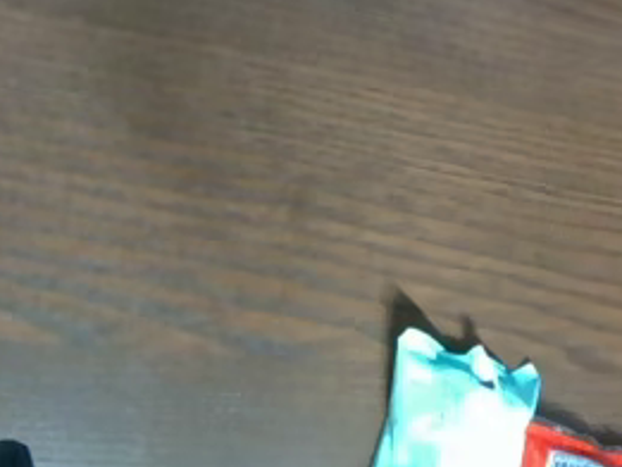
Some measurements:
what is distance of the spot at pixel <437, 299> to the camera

379 millimeters

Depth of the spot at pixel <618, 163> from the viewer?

408 millimeters

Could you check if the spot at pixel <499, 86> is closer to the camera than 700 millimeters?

Yes

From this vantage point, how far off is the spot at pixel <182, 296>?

355 millimeters

